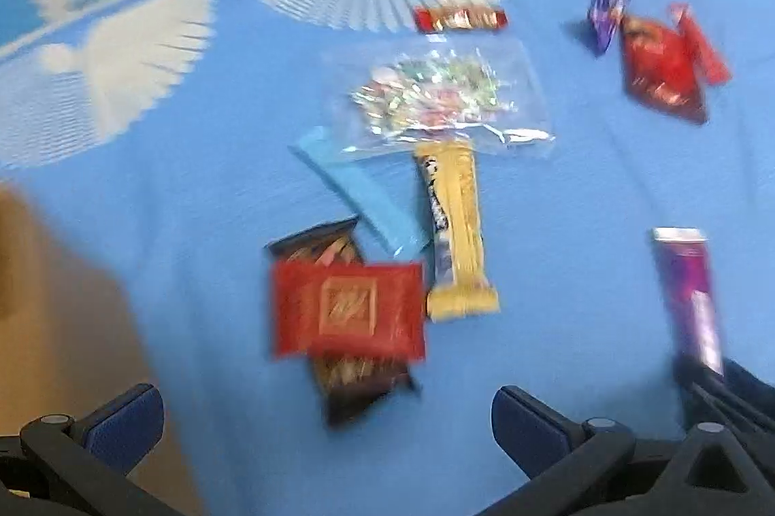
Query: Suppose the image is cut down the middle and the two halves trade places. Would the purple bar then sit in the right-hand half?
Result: no
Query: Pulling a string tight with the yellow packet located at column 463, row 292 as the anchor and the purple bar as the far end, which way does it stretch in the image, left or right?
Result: right
